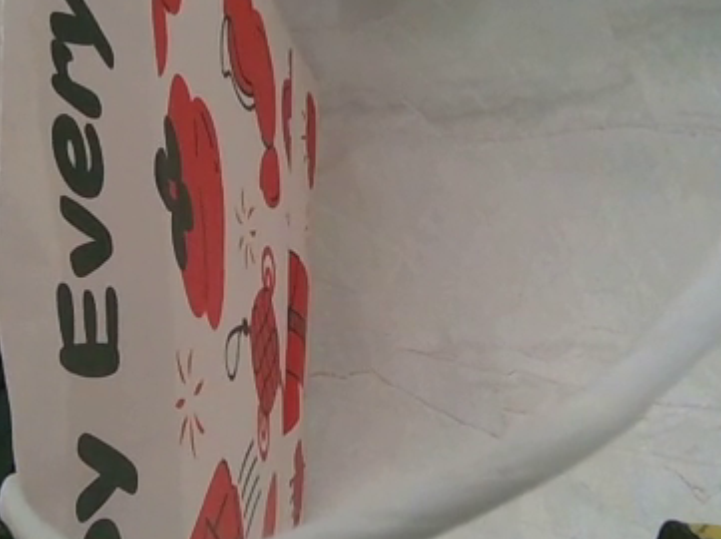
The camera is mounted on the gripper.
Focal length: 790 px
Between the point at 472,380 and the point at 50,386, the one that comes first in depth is the point at 50,386.
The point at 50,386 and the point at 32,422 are 0.6cm apart.
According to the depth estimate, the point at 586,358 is 34.0cm from the camera.
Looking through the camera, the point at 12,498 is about 9.5cm away.
